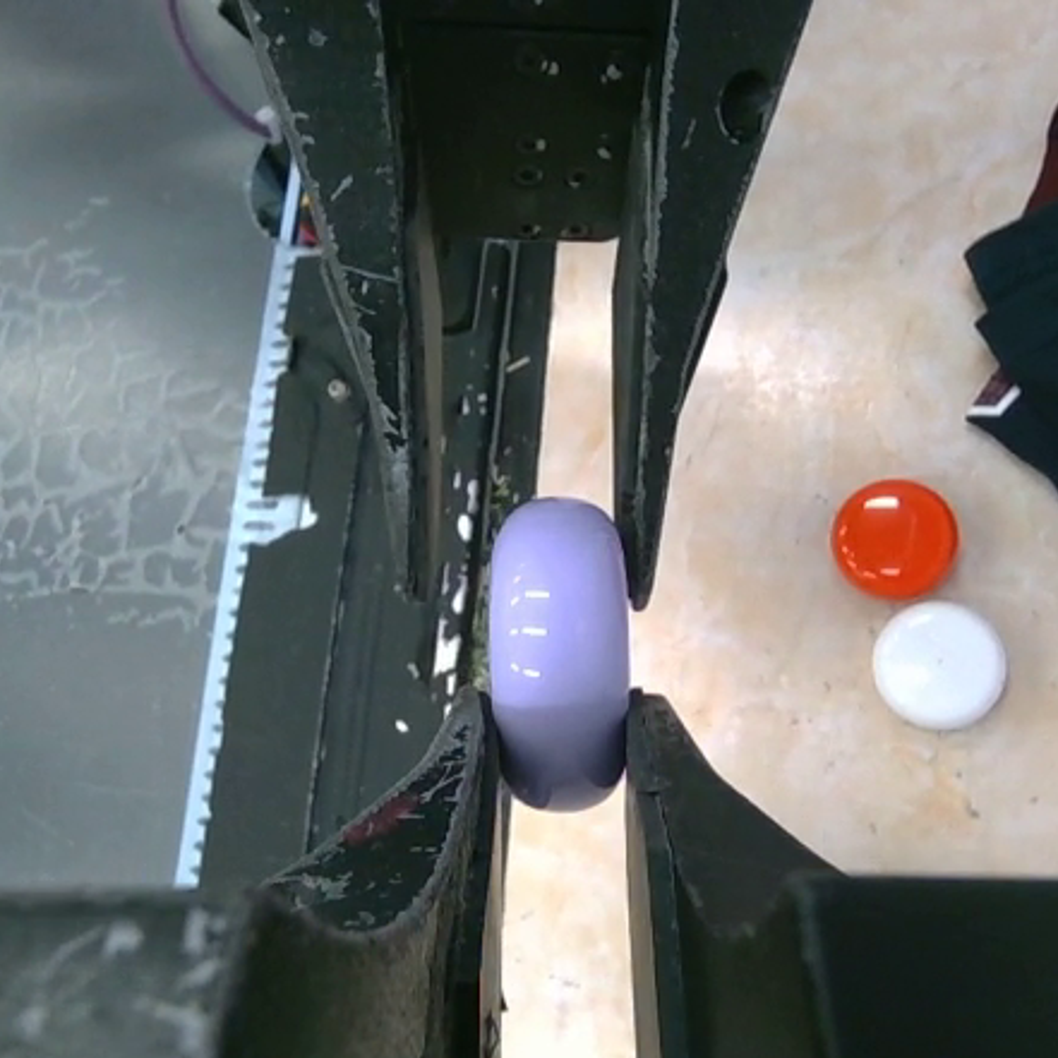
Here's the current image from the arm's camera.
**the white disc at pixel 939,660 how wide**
4.8 centimetres.

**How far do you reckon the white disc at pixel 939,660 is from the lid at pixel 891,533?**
5.3 centimetres.

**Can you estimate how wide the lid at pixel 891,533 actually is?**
4.8 centimetres.

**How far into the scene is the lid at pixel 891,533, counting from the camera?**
37.1 centimetres.

